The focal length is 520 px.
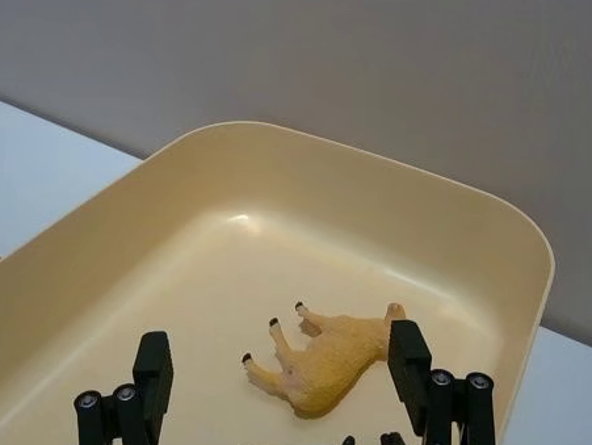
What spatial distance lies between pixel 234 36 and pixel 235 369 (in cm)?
21.3

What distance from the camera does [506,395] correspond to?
227 millimetres

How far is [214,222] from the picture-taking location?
397 mm

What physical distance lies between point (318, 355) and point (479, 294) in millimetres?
115

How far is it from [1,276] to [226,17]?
0.207m

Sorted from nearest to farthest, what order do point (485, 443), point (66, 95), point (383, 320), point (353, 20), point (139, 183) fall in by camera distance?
point (485, 443)
point (353, 20)
point (383, 320)
point (139, 183)
point (66, 95)

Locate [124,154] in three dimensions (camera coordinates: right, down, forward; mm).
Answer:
(-164, -65, 484)

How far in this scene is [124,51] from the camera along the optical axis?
40.7 centimetres

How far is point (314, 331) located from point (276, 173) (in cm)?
12.0

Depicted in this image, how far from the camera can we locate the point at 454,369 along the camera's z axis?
12.10 inches

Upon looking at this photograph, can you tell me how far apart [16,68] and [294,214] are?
340 mm

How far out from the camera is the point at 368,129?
326 millimetres

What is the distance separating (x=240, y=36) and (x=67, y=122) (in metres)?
0.267

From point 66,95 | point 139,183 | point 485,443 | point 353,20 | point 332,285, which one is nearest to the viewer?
point 485,443

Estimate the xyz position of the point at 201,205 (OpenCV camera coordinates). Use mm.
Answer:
(-72, -13, 390)

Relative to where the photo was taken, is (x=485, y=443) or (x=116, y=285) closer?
(x=485, y=443)

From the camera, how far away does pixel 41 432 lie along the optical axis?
0.279m

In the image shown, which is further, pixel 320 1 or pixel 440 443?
pixel 320 1

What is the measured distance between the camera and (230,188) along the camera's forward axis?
1.291ft

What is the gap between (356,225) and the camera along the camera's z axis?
36.4cm

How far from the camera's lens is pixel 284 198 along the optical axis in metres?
0.386

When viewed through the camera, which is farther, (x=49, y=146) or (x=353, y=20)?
(x=49, y=146)

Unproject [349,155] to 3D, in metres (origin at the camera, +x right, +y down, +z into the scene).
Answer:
(0.035, -0.043, 0.339)
